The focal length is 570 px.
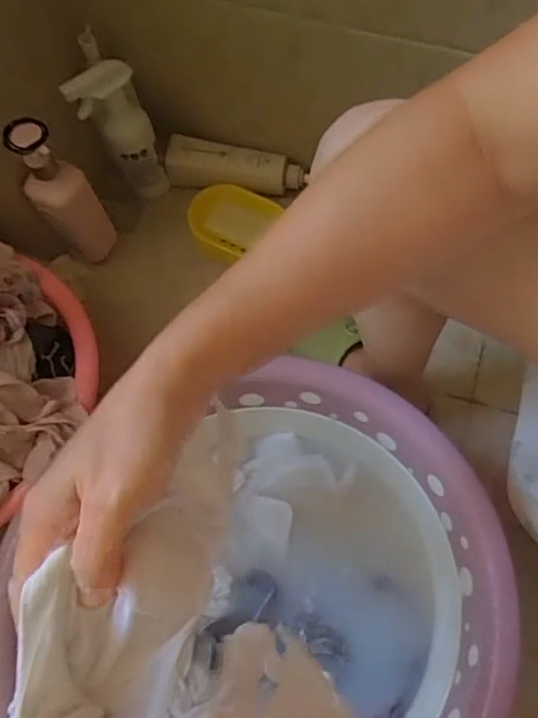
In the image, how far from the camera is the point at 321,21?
0.702 metres

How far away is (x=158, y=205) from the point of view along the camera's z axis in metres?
0.970

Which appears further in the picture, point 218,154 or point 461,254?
point 218,154

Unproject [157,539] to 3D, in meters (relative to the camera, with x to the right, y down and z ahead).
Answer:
(-0.055, 0.094, 0.299)

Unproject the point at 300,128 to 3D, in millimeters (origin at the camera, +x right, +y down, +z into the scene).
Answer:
(54, -348, 878)

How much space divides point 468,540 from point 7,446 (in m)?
0.511

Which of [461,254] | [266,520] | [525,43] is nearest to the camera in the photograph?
[525,43]

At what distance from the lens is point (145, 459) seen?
0.856 feet

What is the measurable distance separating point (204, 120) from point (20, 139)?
274mm

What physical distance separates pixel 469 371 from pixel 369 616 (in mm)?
368

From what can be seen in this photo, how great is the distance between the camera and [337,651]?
616 mm

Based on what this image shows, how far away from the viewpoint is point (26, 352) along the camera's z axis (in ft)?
2.250

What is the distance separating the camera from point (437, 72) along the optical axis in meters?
0.701

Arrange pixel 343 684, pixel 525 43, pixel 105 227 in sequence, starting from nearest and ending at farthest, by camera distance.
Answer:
1. pixel 525 43
2. pixel 343 684
3. pixel 105 227

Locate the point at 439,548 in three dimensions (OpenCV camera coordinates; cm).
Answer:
(21.3, 23.4, 67.2)

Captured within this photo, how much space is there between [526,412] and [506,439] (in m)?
0.113

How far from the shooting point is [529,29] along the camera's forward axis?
254 millimetres

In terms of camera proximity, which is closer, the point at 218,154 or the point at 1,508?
the point at 1,508

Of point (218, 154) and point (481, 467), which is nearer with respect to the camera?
point (481, 467)

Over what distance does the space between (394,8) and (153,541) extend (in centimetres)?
66.2

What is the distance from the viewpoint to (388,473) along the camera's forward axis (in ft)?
2.322

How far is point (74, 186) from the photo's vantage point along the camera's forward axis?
808mm

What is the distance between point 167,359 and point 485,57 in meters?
0.212
